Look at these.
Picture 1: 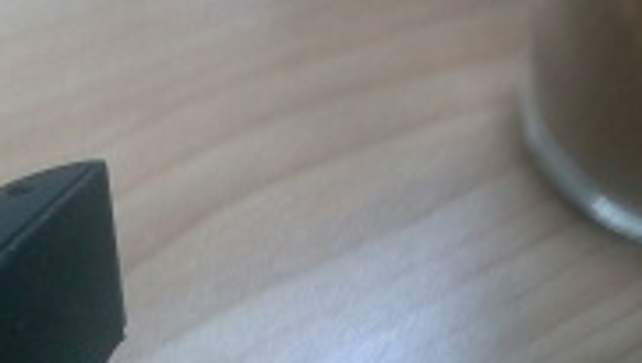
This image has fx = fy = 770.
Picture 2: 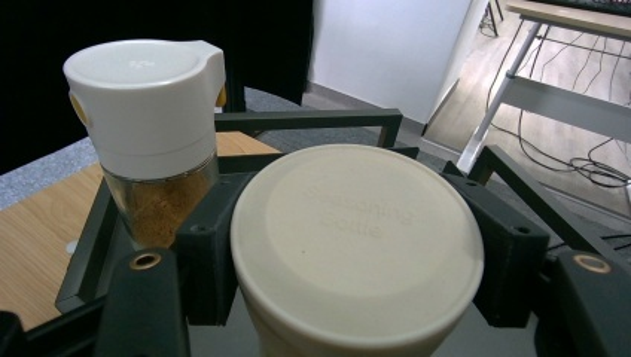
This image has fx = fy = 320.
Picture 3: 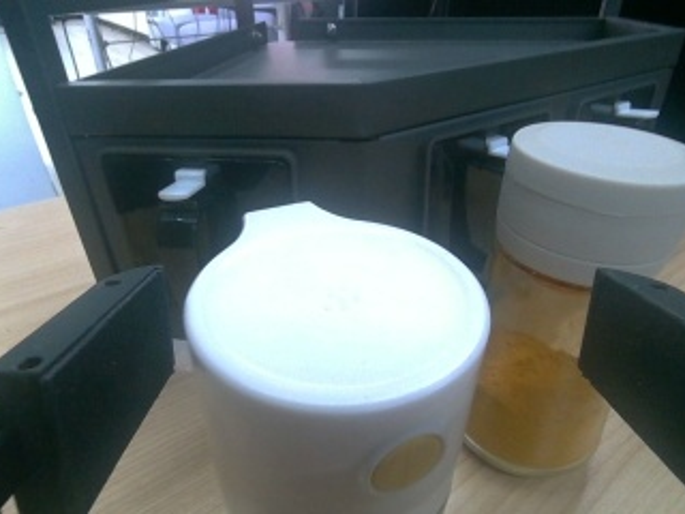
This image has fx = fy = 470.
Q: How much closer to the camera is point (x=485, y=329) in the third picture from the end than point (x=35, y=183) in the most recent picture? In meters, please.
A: 1.501 metres
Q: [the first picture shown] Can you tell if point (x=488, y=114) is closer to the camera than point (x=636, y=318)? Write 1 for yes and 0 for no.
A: 0
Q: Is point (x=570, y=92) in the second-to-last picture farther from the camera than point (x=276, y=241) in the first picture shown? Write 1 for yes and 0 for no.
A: 1
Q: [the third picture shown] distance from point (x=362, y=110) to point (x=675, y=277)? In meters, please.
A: 0.239 metres
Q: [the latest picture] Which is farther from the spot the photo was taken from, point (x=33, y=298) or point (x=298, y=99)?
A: point (x=33, y=298)
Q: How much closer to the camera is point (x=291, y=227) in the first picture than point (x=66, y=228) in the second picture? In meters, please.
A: 0.197 metres
